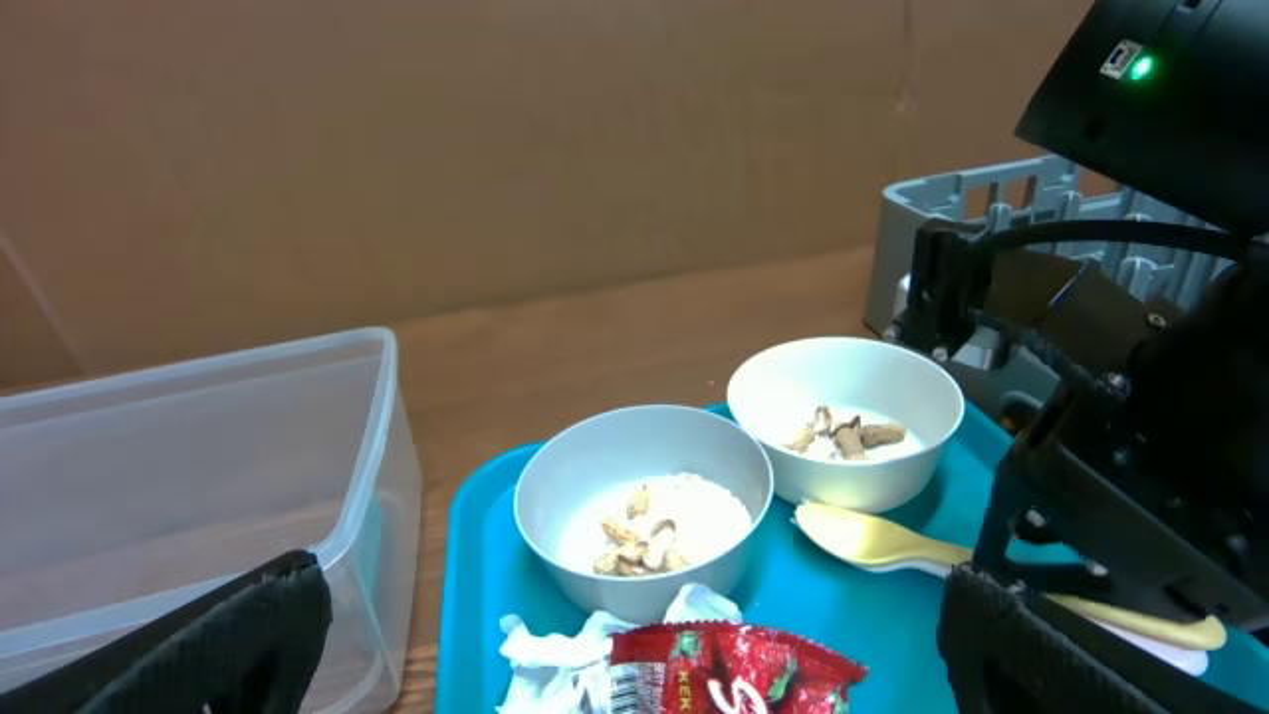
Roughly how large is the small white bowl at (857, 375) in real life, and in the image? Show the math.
True size ≈ 11.9 cm
Edge pixels: (729, 408), (948, 436)
Apparent size = sqrt((948 - 729)^2 + (436 - 408)^2) = 221 px
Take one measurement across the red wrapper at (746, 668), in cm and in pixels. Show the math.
True size ≈ 7.8 cm
Edge pixels: (611, 668), (863, 668)
Apparent size = 863 - 611 = 252 px
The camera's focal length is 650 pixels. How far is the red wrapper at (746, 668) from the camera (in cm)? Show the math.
Distance from the camera = focal length * true size / apparent size = 650 * 7.8 / 252 = 20.1 cm
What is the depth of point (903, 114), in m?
0.587
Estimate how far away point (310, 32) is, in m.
0.492
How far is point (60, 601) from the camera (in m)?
0.342
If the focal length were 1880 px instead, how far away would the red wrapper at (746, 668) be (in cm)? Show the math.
Distance from the camera = focal length * true size / apparent size = 1880 * 7.8 / 252 = 58.2 cm
